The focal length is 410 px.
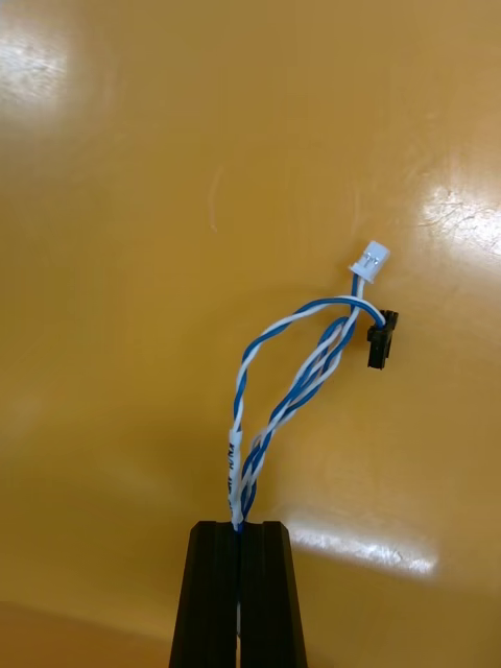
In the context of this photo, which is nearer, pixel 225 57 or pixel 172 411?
pixel 225 57

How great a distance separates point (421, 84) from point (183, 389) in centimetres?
8.7

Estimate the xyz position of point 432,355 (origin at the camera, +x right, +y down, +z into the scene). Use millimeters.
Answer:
(47, 5, 102)

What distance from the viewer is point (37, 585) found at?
12.1 cm

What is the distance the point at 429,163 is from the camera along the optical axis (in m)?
0.090

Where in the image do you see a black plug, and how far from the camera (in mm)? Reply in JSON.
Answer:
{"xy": [381, 341], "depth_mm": 94}

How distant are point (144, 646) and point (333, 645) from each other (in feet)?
0.192

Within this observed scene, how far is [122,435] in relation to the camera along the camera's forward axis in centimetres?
10.8

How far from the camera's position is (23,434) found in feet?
0.354

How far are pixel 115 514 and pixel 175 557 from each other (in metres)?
0.022

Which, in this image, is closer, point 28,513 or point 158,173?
point 158,173

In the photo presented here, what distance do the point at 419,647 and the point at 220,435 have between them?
9.6 centimetres

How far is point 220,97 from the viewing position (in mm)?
87

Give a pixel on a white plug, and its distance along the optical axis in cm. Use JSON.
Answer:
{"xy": [371, 259], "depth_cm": 9.5}

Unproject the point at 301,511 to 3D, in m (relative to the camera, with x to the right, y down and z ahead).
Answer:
(0.016, 0.049, 0.114)

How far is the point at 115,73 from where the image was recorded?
0.282 ft

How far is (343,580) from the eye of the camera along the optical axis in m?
0.120

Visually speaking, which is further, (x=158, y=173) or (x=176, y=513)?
(x=176, y=513)

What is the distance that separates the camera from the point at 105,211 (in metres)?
0.093
